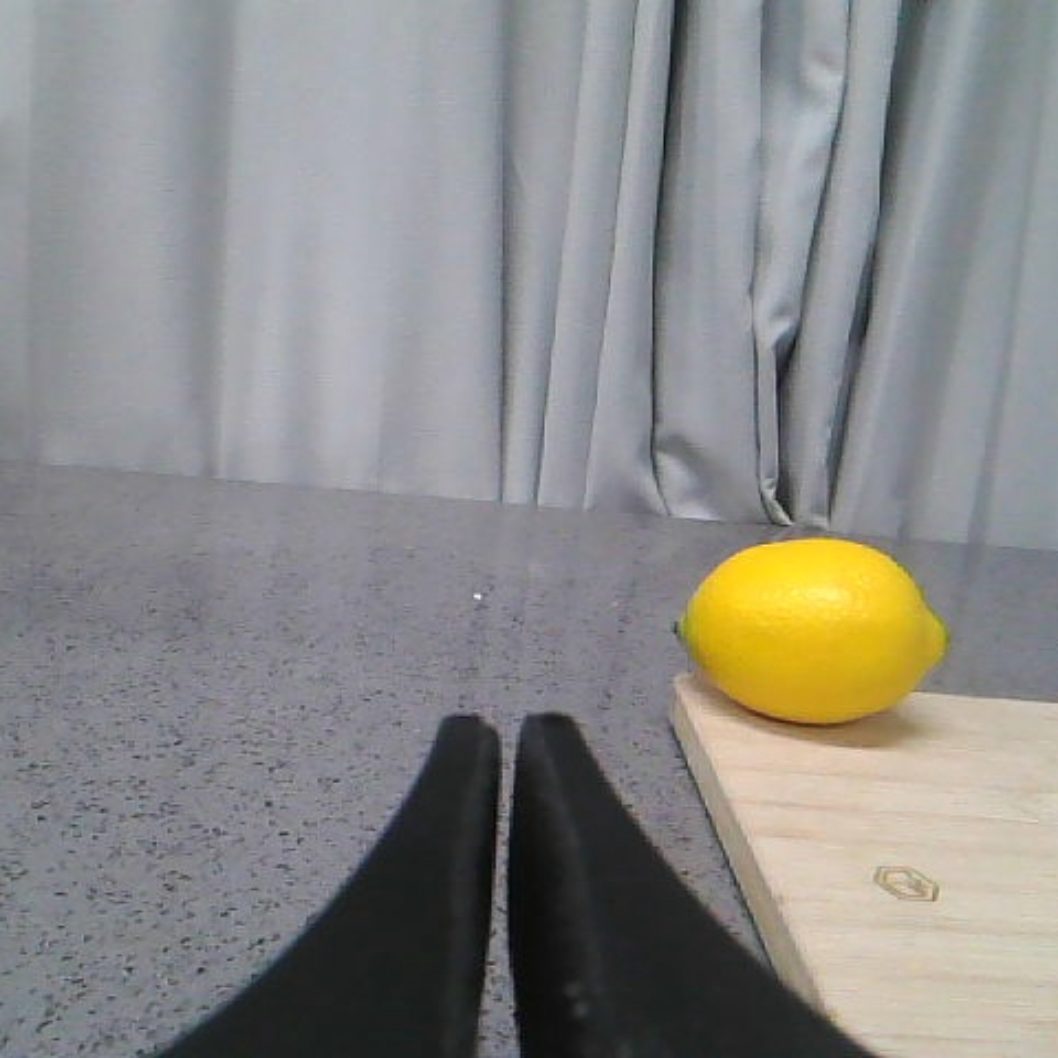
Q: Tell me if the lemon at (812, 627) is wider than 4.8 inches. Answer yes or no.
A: no
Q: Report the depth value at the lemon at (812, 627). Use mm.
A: 372
